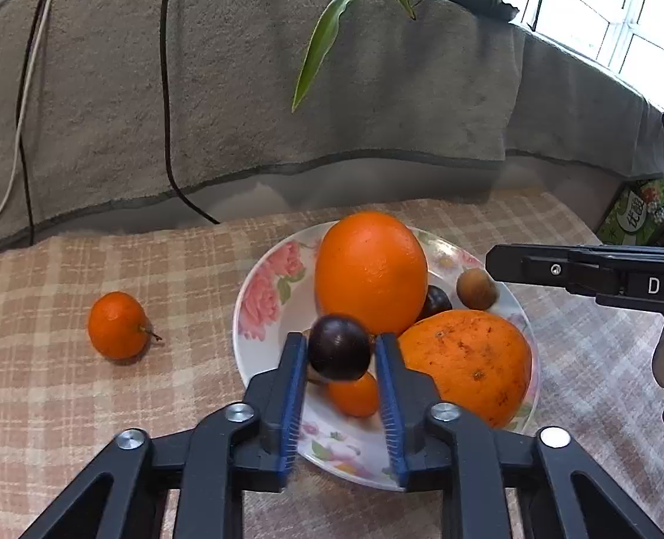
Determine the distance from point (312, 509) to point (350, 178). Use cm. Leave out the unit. 27.4
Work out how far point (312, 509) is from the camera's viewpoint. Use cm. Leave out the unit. 14.7
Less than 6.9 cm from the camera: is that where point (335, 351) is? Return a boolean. False
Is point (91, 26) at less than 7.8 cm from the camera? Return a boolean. False
